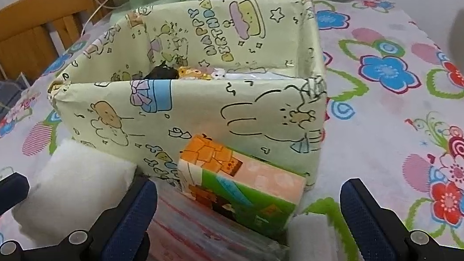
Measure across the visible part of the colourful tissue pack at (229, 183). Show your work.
True size ≈ 7.1 cm
Opposite edges: (178, 162), (294, 210)
Apparent size = √((294 - 178)² + (210 - 162)²) = 126 px
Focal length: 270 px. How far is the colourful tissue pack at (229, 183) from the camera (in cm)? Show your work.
Depth = focal length × true size / apparent size = 270 × 7.1 / 126 = 15.2 cm
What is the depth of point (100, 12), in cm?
65.7
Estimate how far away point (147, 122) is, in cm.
16.5
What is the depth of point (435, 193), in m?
0.177
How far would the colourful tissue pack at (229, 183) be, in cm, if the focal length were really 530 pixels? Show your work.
Depth = focal length × true size / apparent size = 530 × 7.1 / 126 = 29.9 cm
